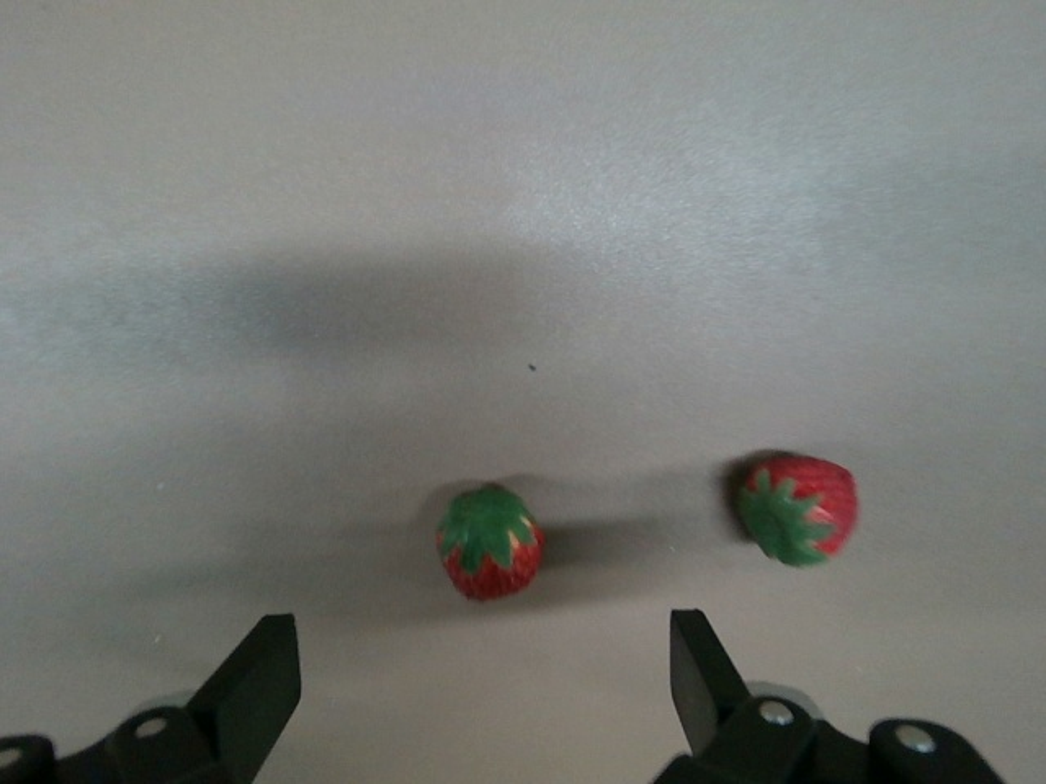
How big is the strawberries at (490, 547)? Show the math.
Real size ≈ 3.3 cm
Endpoints: (457, 495), (519, 592)
Apparent size = √((519 − 457)² + (592 − 495)²) = 115 px
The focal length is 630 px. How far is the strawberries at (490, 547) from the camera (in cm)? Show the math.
Distance from the camera = focal length × real size ÷ apparent size = 630 × 3.3 ÷ 115 = 18.1 cm
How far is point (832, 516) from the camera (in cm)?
17.2
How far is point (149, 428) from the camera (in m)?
0.20
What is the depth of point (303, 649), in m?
0.21
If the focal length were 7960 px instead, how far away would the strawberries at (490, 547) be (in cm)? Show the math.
Distance from the camera = focal length × real size ÷ apparent size = 7960 × 3.3 ÷ 115 = 228.4 cm
